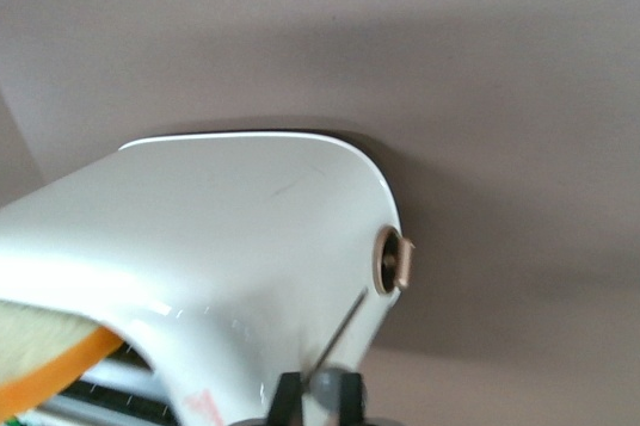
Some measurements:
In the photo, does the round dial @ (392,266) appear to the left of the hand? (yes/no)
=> No
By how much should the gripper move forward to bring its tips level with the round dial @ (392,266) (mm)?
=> 104 millimetres in the pointing direction.
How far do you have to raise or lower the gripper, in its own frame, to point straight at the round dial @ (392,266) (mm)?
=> It's 20 millimetres up in the gripper's frame.
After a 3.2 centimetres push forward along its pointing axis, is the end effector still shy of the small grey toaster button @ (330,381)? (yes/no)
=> No
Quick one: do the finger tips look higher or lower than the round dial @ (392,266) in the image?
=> The finger tips are lower in the image.
